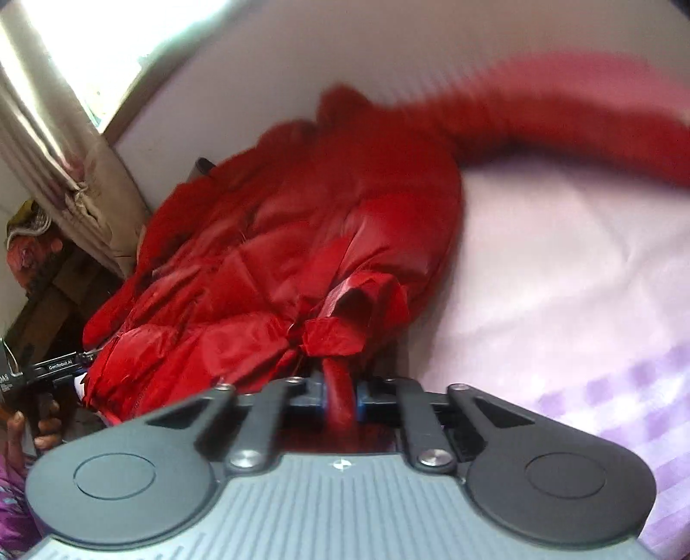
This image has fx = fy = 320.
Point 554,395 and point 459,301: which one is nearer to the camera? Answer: point 554,395
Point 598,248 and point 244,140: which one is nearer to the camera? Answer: point 598,248
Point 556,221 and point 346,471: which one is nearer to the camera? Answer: point 346,471
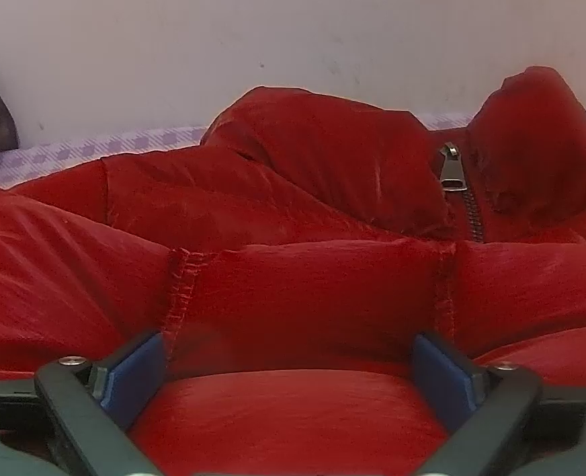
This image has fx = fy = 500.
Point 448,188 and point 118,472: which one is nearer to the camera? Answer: point 118,472
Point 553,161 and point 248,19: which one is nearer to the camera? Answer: point 553,161
